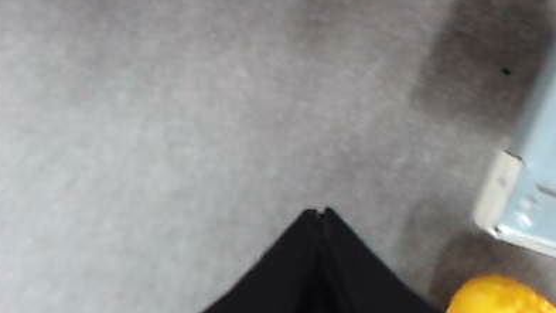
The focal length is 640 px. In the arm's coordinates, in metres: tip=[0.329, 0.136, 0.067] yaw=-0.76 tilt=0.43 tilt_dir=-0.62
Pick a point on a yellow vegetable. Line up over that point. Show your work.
Yellow vegetable: pixel (500, 310)
Going straight down, the gripper lands at: (231, 151)
Offset right in the image ≈ 0.076 m
Offset up in the image ≈ -0.057 m
Image right, in the arm's axes = (cos(yaw), sin(yaw)) = (cos(-0.76), sin(-0.76)) = (0.725, -0.689)
Image up, in the arm's axes = (-sin(yaw), cos(yaw)) = (0.689, 0.725)
Move = offset right × image right + offset up × image up = 0.076 × (0.725, -0.689) + (-0.057) × (0.689, 0.725) = (0.016, -0.094) m
Target = tip + move = (0.329, 0.136) + (0.016, -0.094) = (0.345, 0.042) m
Distance to move = √(0.016² + (-0.094)²) = 0.095 m
Lined up already (within 0.02 m)? 0.095 ≥ 0.02, so no
